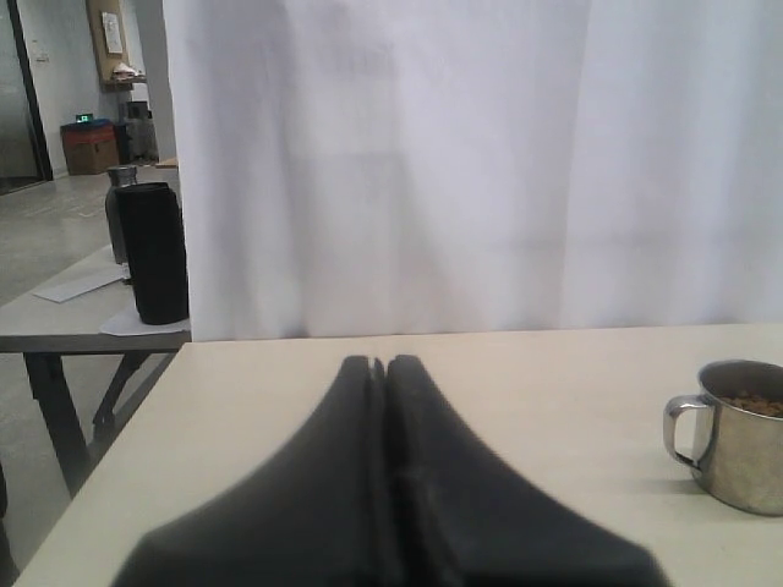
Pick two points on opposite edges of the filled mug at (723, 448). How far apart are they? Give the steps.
Physical size ≈ 10.0 cm
Edge pixels: (723, 361), (723, 502)
Size in pixels = 502 − 361 = 141 px
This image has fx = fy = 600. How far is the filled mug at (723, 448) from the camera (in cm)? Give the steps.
Depth = focal length × physical size / size in pixels = 600 × 10.0 / 141 = 42.6 cm
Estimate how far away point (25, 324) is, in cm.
83.7
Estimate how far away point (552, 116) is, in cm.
64.2
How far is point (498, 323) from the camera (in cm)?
71.9
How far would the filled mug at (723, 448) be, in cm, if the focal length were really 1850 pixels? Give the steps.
Depth = focal length × physical size / size in pixels = 1850 × 10.0 / 141 = 131.2 cm
